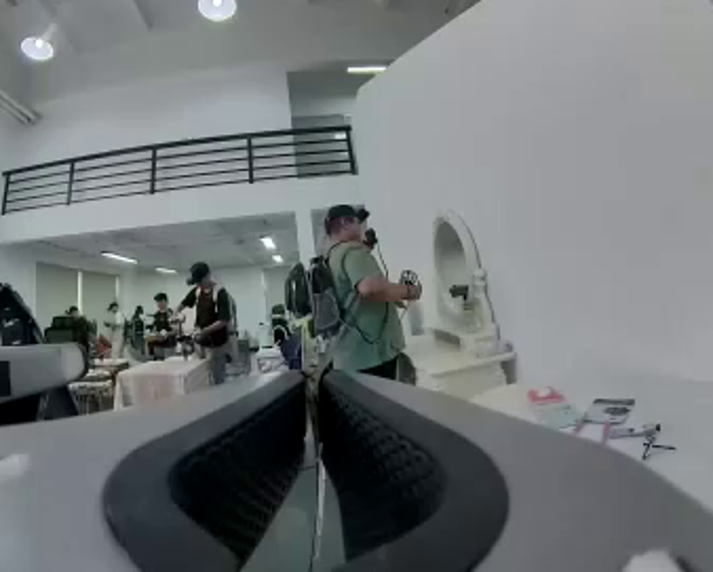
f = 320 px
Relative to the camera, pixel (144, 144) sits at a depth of 4.1 metres.
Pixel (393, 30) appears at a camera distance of 4.6 metres.
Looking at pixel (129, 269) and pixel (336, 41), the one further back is pixel (129, 269).
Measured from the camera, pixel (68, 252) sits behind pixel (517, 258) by 3.5 metres.
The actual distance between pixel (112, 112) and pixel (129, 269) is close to 3.8 metres.
